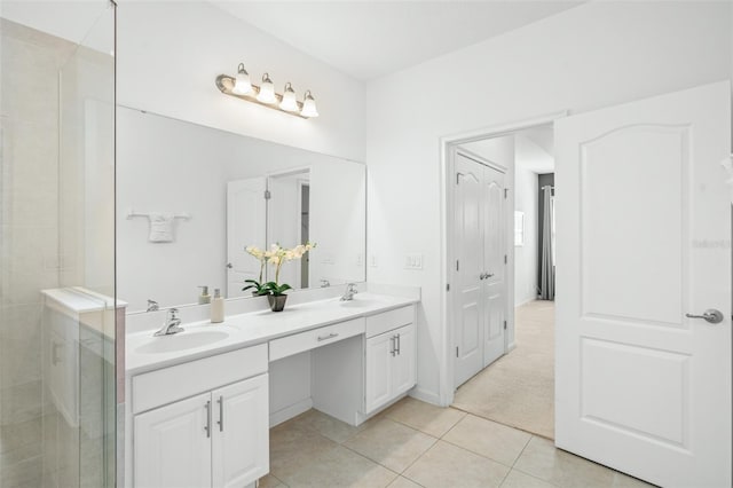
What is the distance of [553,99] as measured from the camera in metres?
2.23

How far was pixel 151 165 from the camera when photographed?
1.91 m

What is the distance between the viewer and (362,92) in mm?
3154

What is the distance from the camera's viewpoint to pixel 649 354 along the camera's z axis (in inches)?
71.6

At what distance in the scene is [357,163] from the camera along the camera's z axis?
3.10 metres

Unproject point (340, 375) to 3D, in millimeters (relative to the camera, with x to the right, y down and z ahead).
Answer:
(-175, 888, 2510)

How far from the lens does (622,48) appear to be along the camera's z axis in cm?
199

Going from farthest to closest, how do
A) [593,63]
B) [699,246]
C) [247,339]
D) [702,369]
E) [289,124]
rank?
[289,124], [593,63], [247,339], [702,369], [699,246]

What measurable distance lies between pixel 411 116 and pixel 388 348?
176 centimetres

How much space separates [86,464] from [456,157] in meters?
2.70

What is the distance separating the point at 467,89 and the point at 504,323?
2453 mm

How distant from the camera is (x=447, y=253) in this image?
272 cm

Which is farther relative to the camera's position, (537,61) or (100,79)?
(537,61)

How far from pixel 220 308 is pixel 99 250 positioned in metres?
0.85

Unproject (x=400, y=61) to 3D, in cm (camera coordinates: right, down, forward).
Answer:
(26, -138, 280)

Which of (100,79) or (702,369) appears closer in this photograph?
(702,369)

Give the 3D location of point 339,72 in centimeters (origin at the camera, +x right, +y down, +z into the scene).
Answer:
(-21, -136, 293)

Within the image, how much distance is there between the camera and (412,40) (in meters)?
2.52

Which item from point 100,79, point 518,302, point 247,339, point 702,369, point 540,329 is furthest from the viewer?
point 518,302

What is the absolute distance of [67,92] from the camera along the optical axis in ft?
4.77

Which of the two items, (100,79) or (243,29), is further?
(243,29)

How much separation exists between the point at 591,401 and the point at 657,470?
14.9 inches

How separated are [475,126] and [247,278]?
1.83 m
